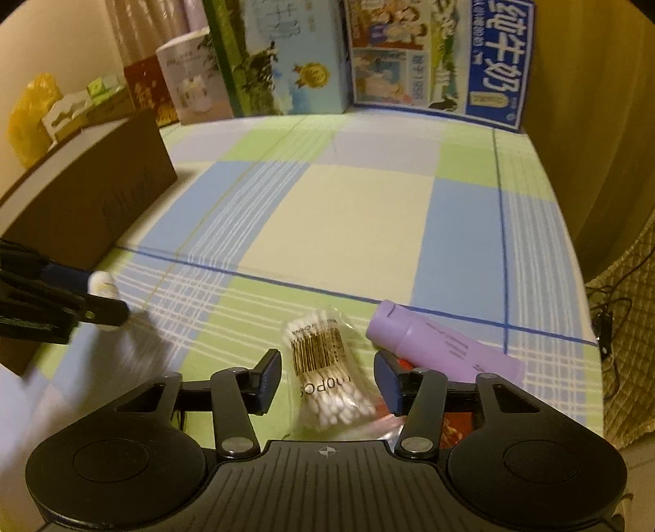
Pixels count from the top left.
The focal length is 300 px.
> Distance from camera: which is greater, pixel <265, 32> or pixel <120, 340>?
pixel <265, 32>
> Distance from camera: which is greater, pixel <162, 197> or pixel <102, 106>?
pixel <102, 106>
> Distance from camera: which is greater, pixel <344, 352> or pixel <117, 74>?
pixel <117, 74>
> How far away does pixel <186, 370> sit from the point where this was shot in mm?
201
